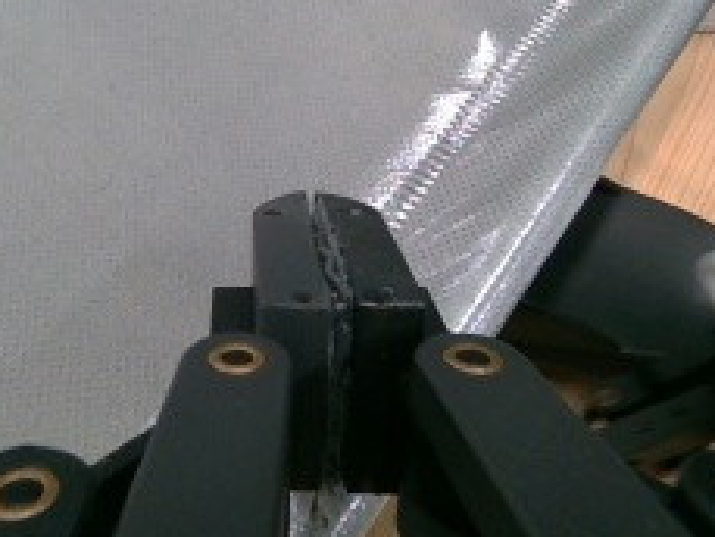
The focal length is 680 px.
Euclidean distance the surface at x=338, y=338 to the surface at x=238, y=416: 2.2 cm
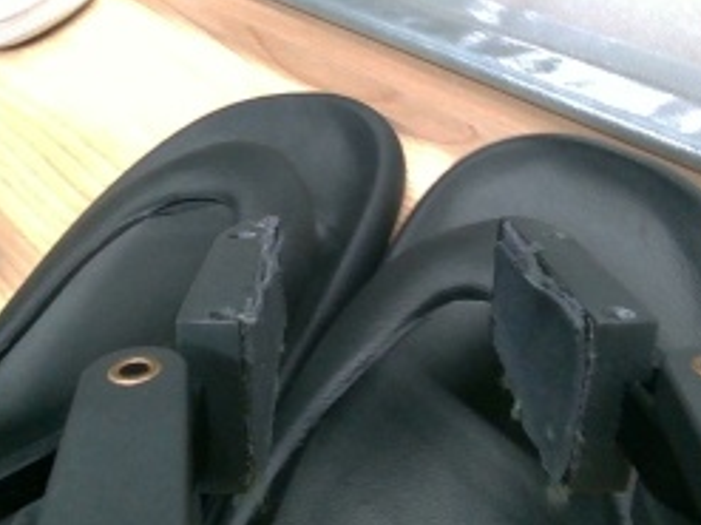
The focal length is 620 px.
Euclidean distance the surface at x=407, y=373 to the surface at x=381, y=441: 1.9 cm
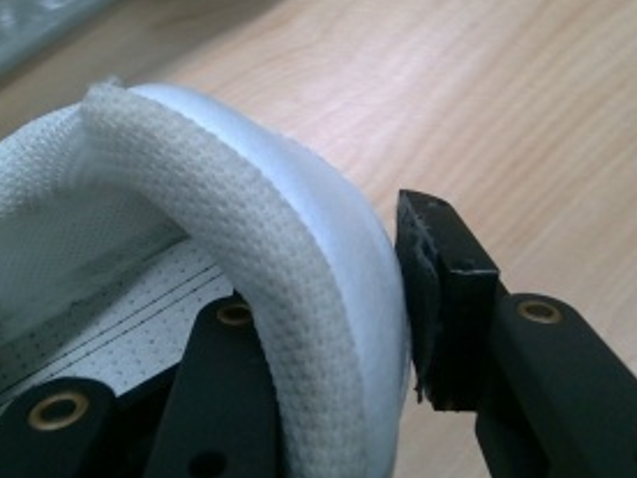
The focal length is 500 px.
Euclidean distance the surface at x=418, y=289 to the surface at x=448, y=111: 14.7 cm
